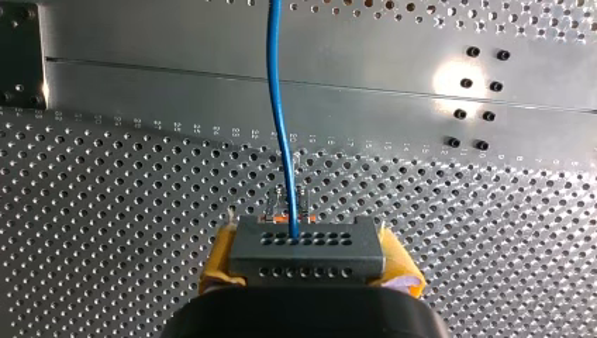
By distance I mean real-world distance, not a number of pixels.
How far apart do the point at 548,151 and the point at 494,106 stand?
0.079 meters

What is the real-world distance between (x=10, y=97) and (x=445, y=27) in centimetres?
43.2

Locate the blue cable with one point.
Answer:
(280,127)

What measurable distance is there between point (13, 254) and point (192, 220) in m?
0.208

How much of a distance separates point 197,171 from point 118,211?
0.098m

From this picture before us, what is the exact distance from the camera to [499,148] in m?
0.446

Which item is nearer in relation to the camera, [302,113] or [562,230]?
[302,113]

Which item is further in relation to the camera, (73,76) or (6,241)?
(6,241)

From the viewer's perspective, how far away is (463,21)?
0.408 m

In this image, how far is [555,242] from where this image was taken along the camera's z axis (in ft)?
1.574

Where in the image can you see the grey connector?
(307, 252)

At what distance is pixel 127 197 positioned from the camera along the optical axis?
18.05 inches

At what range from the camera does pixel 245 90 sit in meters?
0.426

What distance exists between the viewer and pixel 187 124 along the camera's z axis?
17.15 inches

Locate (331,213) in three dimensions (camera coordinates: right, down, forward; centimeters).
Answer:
(3.5, 3.6, 46.7)

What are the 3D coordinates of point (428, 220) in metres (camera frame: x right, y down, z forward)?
(0.142, 0.044, 0.470)

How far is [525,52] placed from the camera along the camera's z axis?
0.417 m

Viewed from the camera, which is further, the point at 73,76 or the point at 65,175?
the point at 65,175

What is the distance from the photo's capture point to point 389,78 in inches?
16.66
